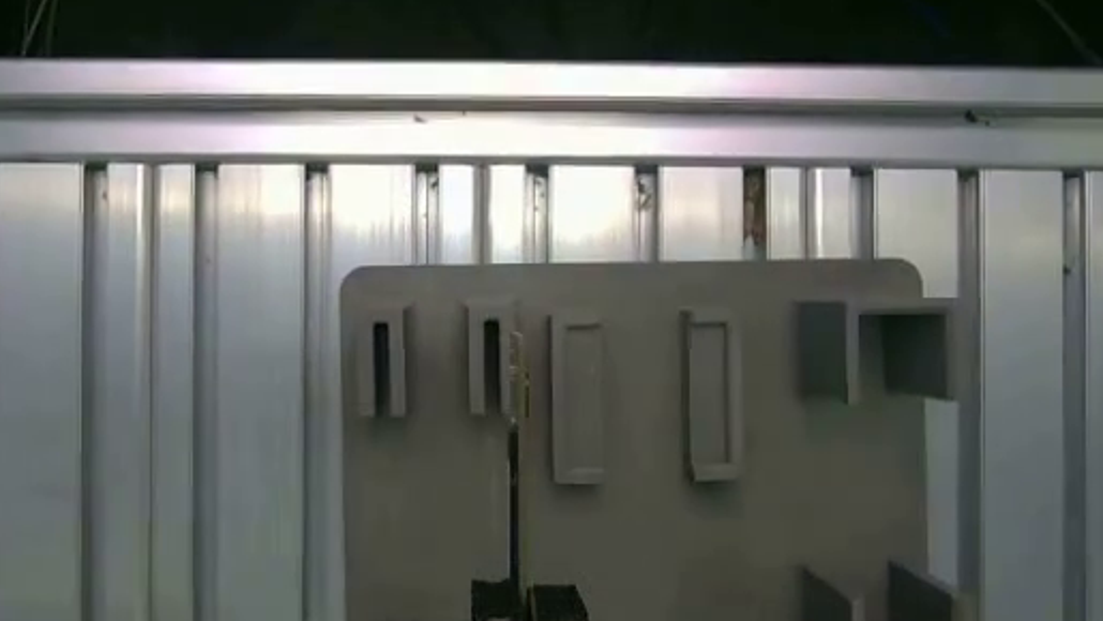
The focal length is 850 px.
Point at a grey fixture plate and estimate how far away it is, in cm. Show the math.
Pixel: (643, 564)
Opposite edges: (345, 489), (923, 482)
Size in the image = √((923 - 345)² + (489 - 482)²) = 578 px
Real size ≈ 20.6 cm
Distance = focal length × real size / size in the image = 850 × 20.6 / 578 = 30.3 cm
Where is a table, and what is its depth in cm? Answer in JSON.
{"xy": [43, 474], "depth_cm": 30.3}
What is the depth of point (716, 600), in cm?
29.8
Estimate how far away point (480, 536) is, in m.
0.298
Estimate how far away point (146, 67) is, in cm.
30.4
